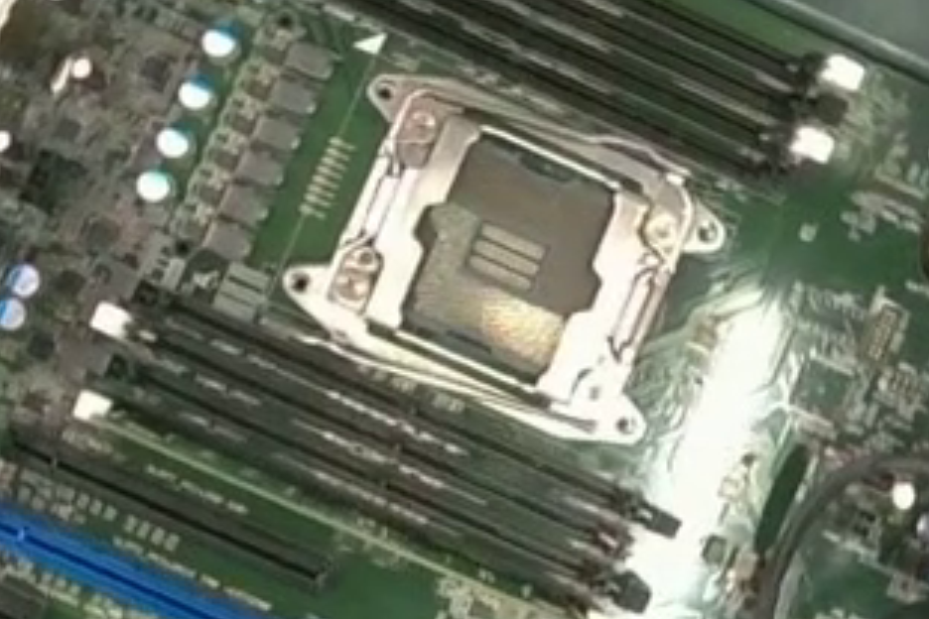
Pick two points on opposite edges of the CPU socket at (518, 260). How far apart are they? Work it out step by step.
Real span ≈ 8.4 cm
Opposite edges: (360, 200), (655, 312)
Span in the image = √((655 − 360)² + (312 − 200)²) = 316 px
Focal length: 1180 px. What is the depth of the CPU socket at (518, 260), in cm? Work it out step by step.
Depth = focal length × real span ÷ span in the image = 1180 × 8.4 ÷ 316 = 31.4 cm
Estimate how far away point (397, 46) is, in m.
0.318
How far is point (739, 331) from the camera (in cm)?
31.7
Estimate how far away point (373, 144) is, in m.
0.316
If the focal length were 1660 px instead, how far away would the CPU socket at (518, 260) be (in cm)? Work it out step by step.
Depth = focal length × real span ÷ span in the image = 1660 × 8.4 ÷ 316 = 44.1 cm
